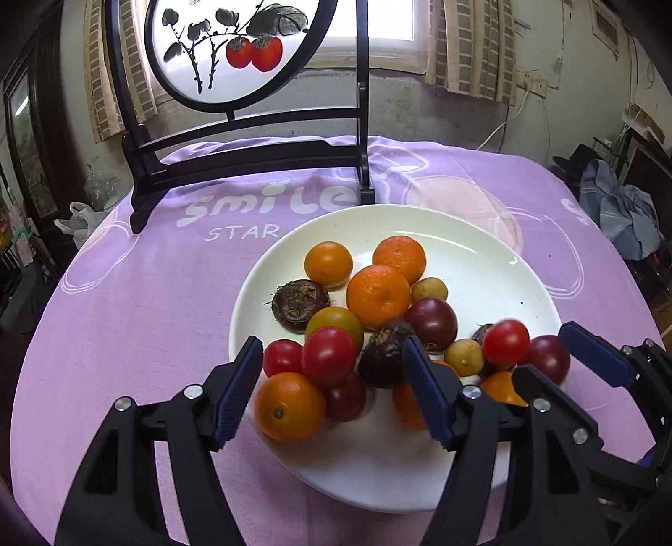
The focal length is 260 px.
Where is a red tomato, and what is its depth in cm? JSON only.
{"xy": [330, 353], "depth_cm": 12.0}
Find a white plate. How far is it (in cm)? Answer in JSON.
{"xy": [372, 463], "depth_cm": 12.2}
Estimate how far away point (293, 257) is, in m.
0.22
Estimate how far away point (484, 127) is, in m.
0.77
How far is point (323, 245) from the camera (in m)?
0.20
